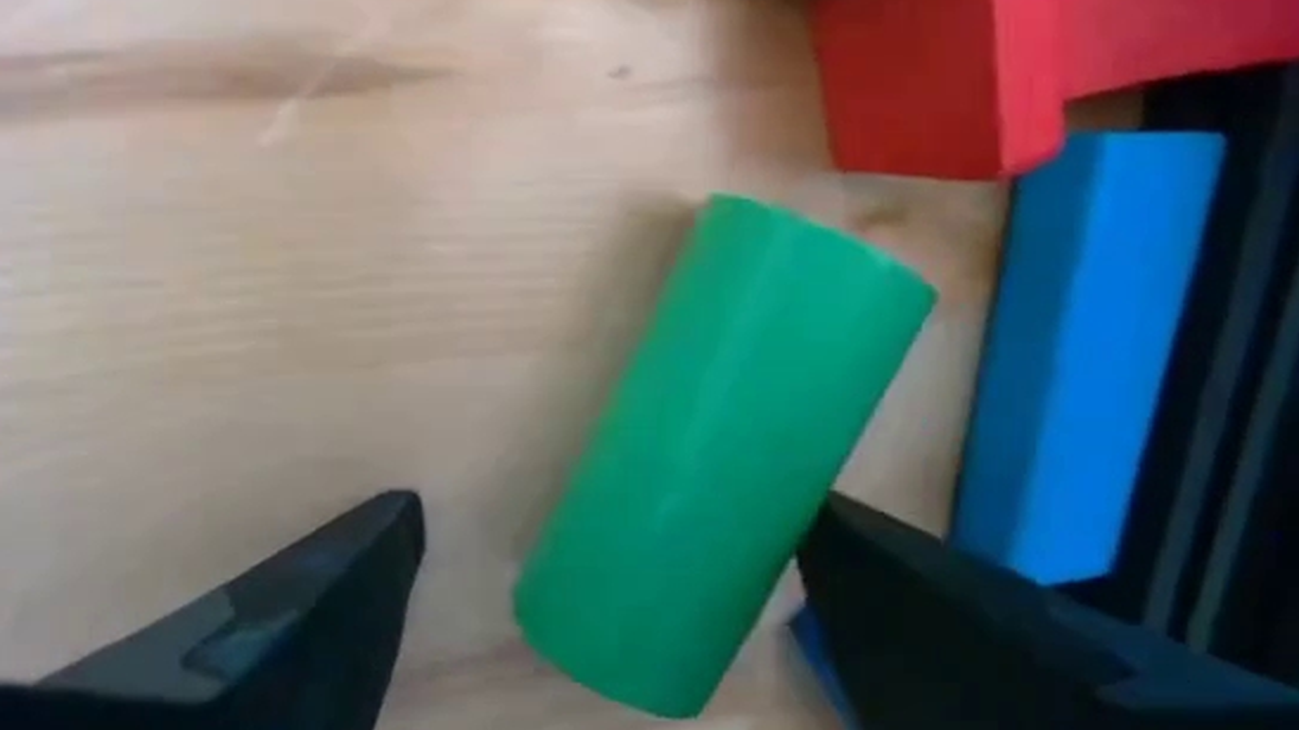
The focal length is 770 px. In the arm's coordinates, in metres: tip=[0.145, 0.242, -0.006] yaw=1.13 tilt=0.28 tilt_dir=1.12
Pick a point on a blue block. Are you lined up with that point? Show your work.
Blue block: at (1074, 340)
Spot straight below the gripper: (614, 516)
Error right in the image ≈ 0.063 m
Error up in the image ≈ 0.024 m
Image right, in the arm's axes = (cos(yaw), sin(yaw)) = (cos(1.13), sin(1.13)) = (0.427, 0.904)
Image up, in the arm's axes = (-sin(yaw), cos(yaw)) = (-0.904, 0.427)
Move = error right × image right + error up × image up = 0.063 × (0.427, 0.904) + 0.024 × (-0.904, 0.427) = (0.005, 0.067) m
Target = tip + move = (0.145, 0.242) + (0.005, 0.067) = (0.150, 0.309) m
Length of the move = √(0.005² + 0.067²) = 0.067 m
Lined up (within 0.02 m)? 0.067 ≥ 0.02, so no
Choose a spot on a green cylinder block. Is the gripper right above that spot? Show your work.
Green cylinder block: at (721, 458)
Spot straight below the gripper: (614, 516)
Error right in the image ≈ 0.003 m
Error up in the image ≈ 0.019 m
Image right, in the arm's axes = (cos(yaw), sin(yaw)) = (cos(1.13), sin(1.13)) = (0.427, 0.904)
Image up, in the arm's axes = (-sin(yaw), cos(yaw)) = (-0.904, 0.427)
Move = error right × image right + error up × image up = 0.003 × (0.427, 0.904) + 0.019 × (-0.904, 0.427) = (-0.016, 0.011) m
Target = tip + move = (0.145, 0.242) + (-0.016, 0.011) = (0.129, 0.253) m
Length of the move = √((-0.016)² + 0.011²) = 0.019 m
Lined up (within 0.02 m)? 0.019 < 0.02, so yes
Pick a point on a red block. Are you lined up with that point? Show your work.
Red block: at (958, 58)
Spot straight below the gripper: (614, 516)
Error right in the image ≈ 0.030 m
Error up in the image ≈ 0.060 m
Image right, in the arm's axes = (cos(yaw), sin(yaw)) = (cos(1.13), sin(1.13)) = (0.427, 0.904)
Image up, in the arm's axes = (-sin(yaw), cos(yaw)) = (-0.904, 0.427)
Move = error right × image right + error up × image up = 0.030 × (0.427, 0.904) + 0.060 × (-0.904, 0.427) = (-0.041, 0.053) m
Target = tip + move = (0.145, 0.242) + (-0.041, 0.053) = (0.104, 0.295) m
Length of the move = √((-0.041)² + 0.053²) = 0.067 m
Lined up (within 0.02 m)? 0.067 ≥ 0.02, so no
